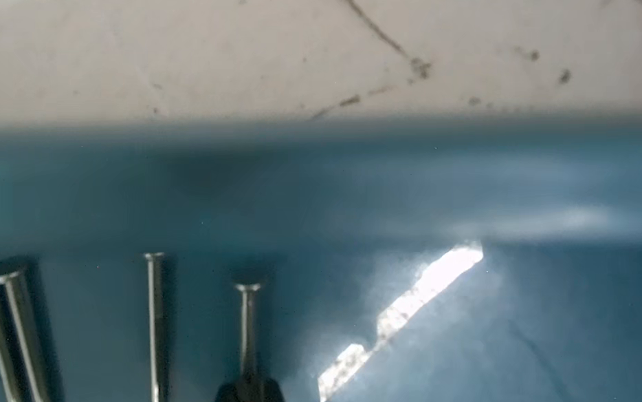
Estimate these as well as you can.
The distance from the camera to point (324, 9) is 0.082 m.
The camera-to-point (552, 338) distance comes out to 0.106 m.
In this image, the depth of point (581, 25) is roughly 0.089 m.
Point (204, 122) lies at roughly 0.086 m from the camera.
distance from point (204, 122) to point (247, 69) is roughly 0.013 m
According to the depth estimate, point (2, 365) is 0.091 m from the camera.
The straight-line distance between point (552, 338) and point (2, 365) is 0.114 m.
